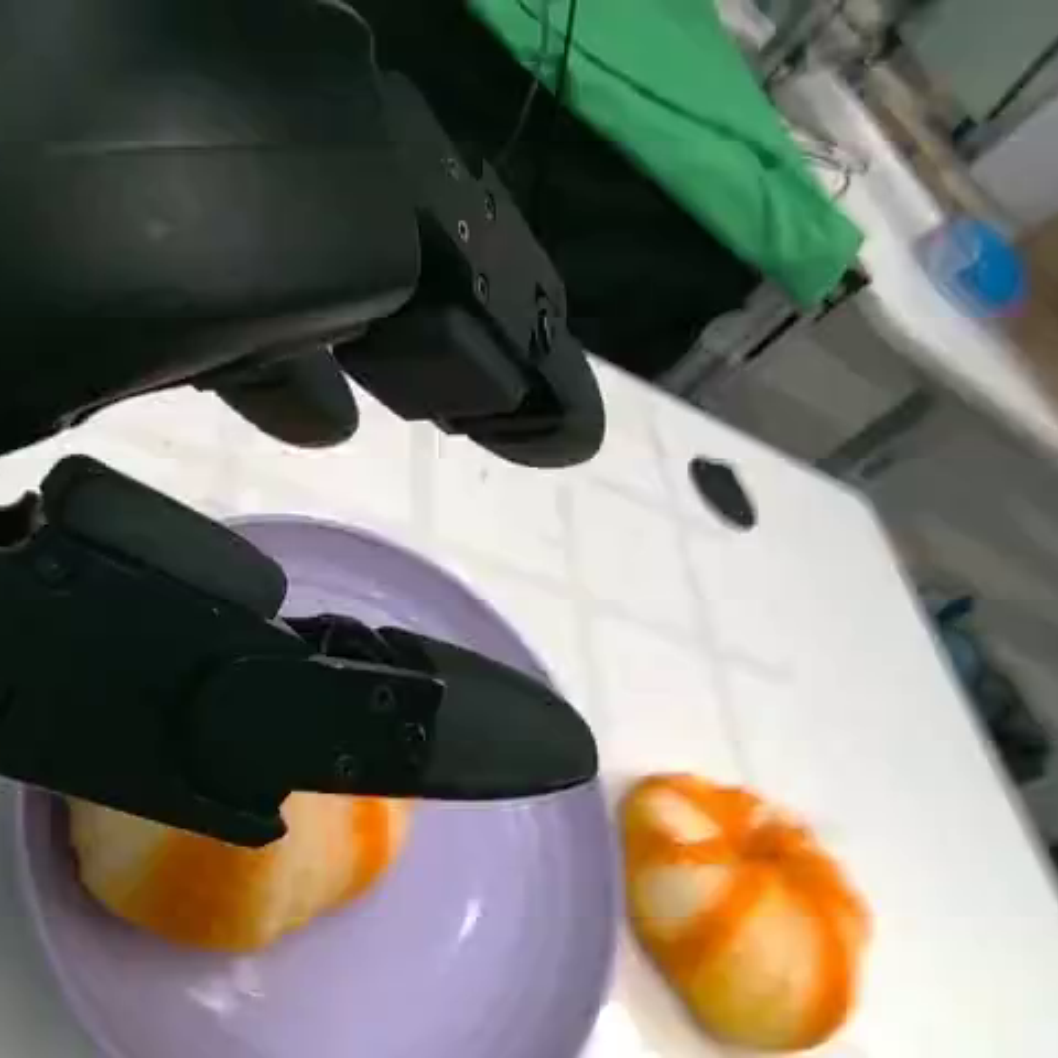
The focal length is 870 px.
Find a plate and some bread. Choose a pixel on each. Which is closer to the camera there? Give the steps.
Plate: at (470, 970), depth ~ 27.0 cm
Bread: at (228, 882), depth ~ 21.2 cm
Comparison: 21.2 < 27.0
Closer to the camera: bread
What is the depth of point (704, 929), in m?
0.301
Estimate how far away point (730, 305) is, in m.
0.768
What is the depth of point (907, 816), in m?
0.460
